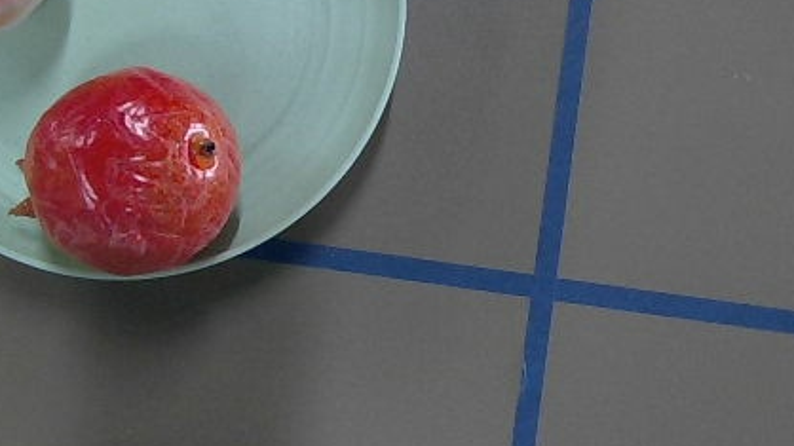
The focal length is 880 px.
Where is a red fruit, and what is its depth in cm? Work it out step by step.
Location: (130, 164)
Opposite edges: (38, 123), (227, 217)
Span in the image = √((227 − 38)² + (217 − 123)²) = 211 px
Real span ≈ 7.7 cm
Depth = focal length × real span ÷ span in the image = 880 × 7.7 ÷ 211 = 32.1 cm
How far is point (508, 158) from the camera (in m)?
0.392
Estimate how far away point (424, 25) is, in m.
0.396
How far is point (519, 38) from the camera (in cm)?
39.7
